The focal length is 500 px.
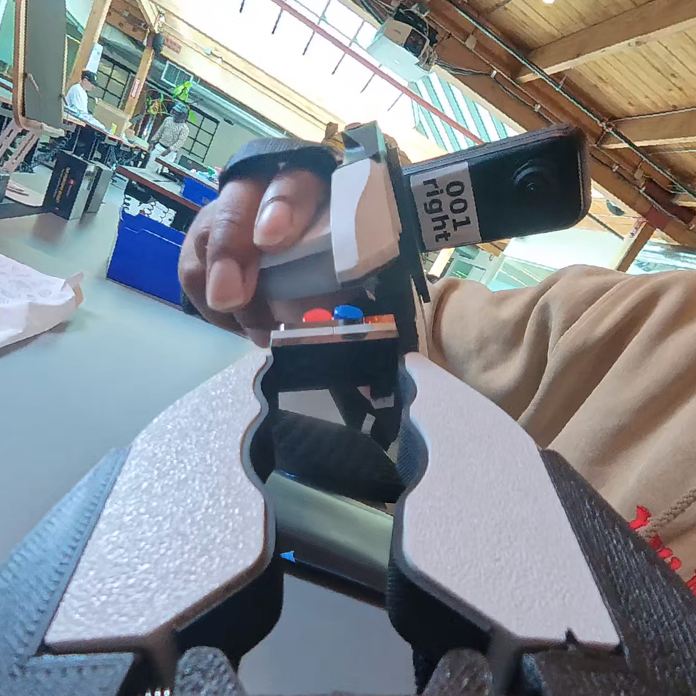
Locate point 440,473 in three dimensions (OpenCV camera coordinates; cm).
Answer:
(1.6, 2.3, 8.7)

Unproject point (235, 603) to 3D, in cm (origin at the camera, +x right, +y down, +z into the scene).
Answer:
(-1.5, 3.5, 6.5)

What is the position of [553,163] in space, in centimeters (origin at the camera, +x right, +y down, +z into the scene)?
(9.0, -7.9, 23.4)

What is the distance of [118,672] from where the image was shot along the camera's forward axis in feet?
0.180

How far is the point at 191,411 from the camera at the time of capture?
0.330 ft

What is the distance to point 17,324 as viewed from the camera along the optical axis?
42.7cm

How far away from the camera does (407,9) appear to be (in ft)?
14.774

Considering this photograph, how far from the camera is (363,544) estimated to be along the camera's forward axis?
0.364 metres

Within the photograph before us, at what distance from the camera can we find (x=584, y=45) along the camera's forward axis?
437.0cm

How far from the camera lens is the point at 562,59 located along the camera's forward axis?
4.570 m

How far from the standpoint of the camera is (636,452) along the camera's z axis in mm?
324

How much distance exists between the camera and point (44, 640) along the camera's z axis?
0.189 ft
